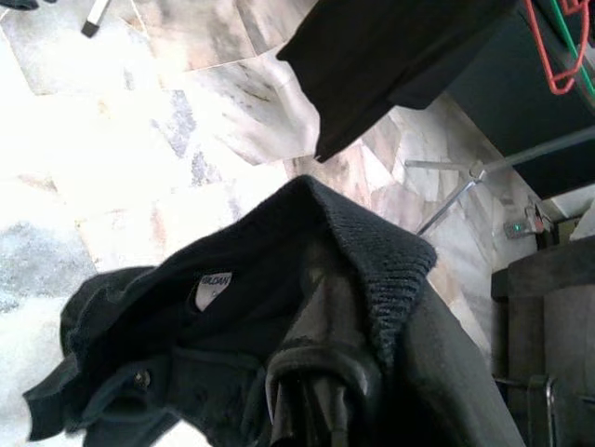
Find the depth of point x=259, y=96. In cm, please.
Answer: 113.4 centimetres
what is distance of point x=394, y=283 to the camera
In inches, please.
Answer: 2.4 inches
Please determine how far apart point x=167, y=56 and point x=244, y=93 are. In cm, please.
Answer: 22.6 centimetres
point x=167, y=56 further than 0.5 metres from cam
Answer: yes
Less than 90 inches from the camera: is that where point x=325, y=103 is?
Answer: yes
